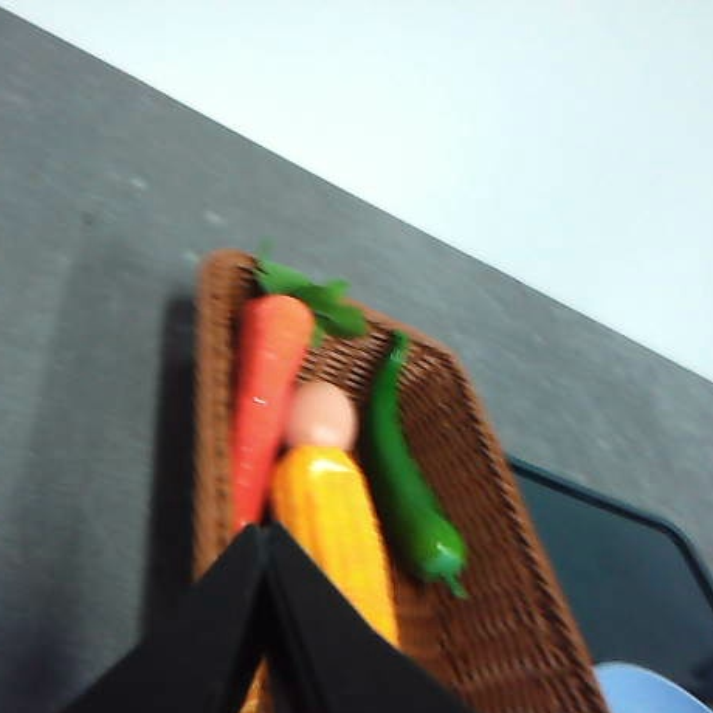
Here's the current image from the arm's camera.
How big is the sideways gap from the hand to the green pepper, and which way? Reply in plain English.
=> It comes to 3 inches to the right.
Is the orange-yellow corn still farther away than 8.5 inches along the line the tool tip is pointing?
=> Nope
Which of the two, the brown wicker basket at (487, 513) or the orange-red carrot, is closer to the fingers of the gripper? Reply in plain English.
=> The orange-red carrot is the nearer one.
Project the fingertip-to-green pepper vector onto the approach axis: how long is it? Reply in plain English.
=> About 9 inches, forward only.
how far is the orange-yellow corn off the gripper centerline, left or right? Reply in plain English.
=> From here, 1 inch to the right.
